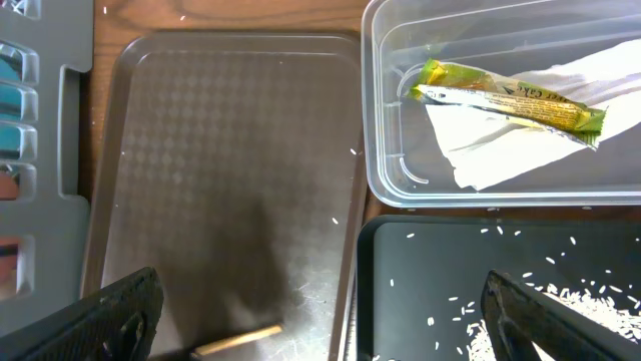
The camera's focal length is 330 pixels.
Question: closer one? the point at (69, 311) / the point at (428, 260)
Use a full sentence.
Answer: Comparing how far the point at (69, 311) and the point at (428, 260) are from the camera, the nearer is the point at (69, 311).

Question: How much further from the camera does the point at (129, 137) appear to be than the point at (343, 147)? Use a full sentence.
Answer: The difference in camera distance, the point at (129, 137) minus the point at (343, 147), is 72 mm.

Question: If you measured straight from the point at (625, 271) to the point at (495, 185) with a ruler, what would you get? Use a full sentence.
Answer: The actual distance between the point at (625, 271) and the point at (495, 185) is close to 108 mm.

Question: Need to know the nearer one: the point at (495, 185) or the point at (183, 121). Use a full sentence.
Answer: When the point at (495, 185) and the point at (183, 121) are compared by distance to the camera, the closer is the point at (495, 185).

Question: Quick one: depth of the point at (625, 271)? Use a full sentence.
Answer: The camera is separated from the point at (625, 271) by 238 mm.

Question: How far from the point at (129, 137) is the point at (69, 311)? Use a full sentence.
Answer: distance from the point at (69, 311) to the point at (129, 137) is roughly 353 mm

